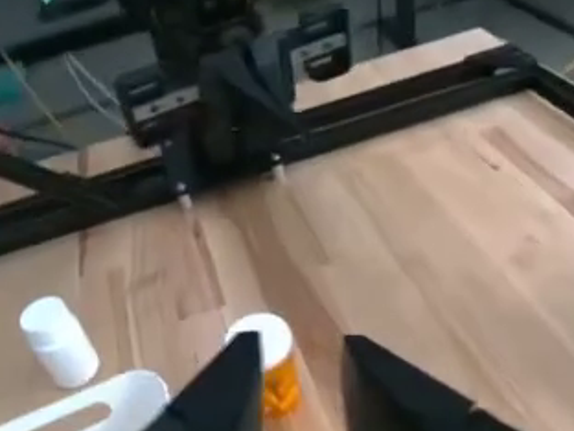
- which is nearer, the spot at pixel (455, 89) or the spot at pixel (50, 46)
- The spot at pixel (455, 89).
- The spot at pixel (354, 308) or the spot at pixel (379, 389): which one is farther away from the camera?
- The spot at pixel (354, 308).
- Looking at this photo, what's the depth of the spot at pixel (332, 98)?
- Approximately 766 mm.
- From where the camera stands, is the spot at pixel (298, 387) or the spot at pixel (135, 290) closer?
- The spot at pixel (298, 387).
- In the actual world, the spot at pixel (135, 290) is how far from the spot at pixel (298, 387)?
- Approximately 203 mm.
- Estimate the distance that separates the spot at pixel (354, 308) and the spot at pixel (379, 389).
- Approximately 417 mm.
